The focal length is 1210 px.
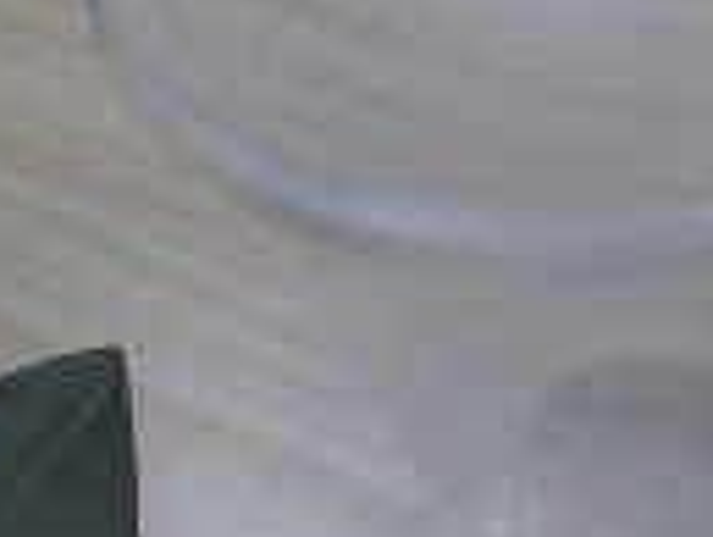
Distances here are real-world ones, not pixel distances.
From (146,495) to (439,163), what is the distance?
0.069 metres

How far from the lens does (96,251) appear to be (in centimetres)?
19.8

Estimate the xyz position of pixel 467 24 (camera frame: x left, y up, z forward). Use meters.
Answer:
(-0.020, 0.043, 0.214)

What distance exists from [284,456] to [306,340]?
0.064 ft

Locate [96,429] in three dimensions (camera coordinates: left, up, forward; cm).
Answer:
(1.9, -1.2, 9.2)

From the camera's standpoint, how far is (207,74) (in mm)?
221

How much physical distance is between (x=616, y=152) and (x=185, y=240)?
69mm

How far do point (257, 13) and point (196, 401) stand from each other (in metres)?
0.086

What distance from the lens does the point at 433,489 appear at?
155mm

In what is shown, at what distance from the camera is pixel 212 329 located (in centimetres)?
18.2

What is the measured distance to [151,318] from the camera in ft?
0.611

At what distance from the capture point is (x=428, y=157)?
0.195 meters

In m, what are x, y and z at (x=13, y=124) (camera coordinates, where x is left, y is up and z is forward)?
(0.060, 0.025, 0.223)

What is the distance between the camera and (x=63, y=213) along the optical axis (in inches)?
8.09

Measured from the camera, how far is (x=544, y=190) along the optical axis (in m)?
0.185

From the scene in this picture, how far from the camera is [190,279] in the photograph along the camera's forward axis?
18.9 cm
